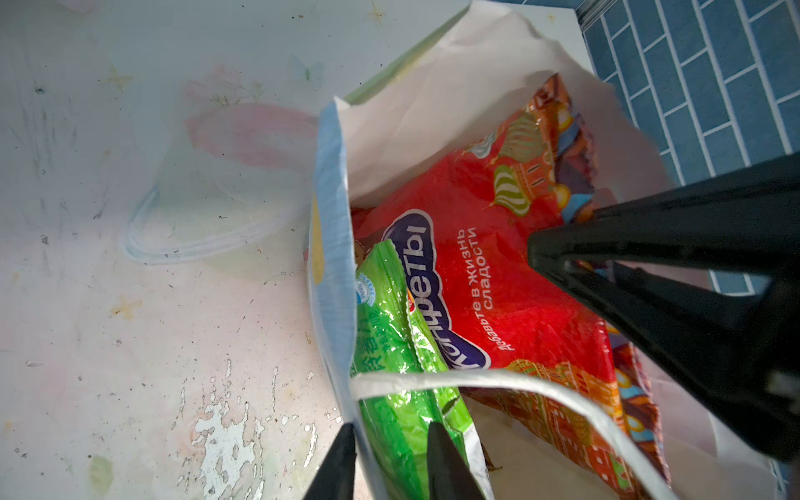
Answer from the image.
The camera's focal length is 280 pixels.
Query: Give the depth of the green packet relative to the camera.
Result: about 12.8 cm
